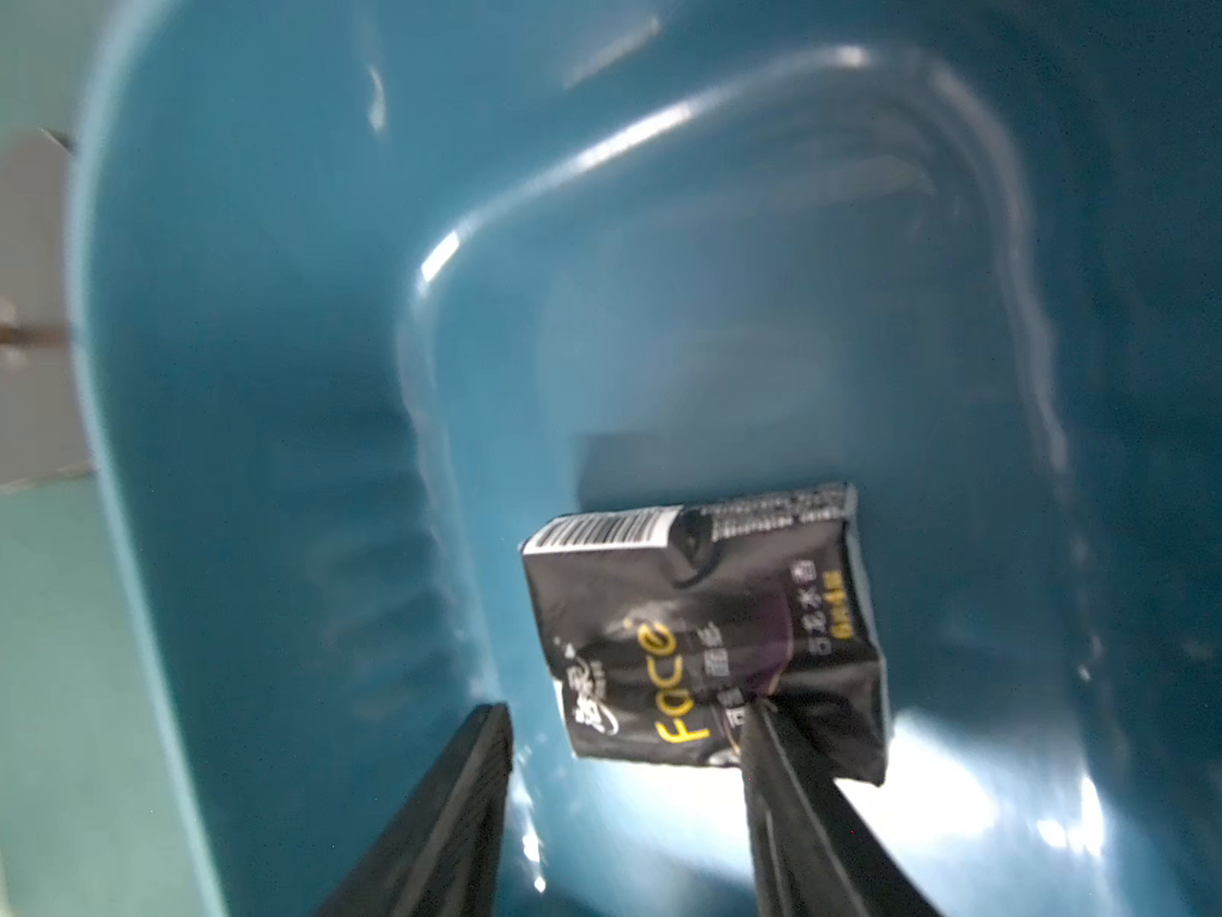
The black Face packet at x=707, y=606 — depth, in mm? 89 millimetres
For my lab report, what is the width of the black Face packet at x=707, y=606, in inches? 2 inches
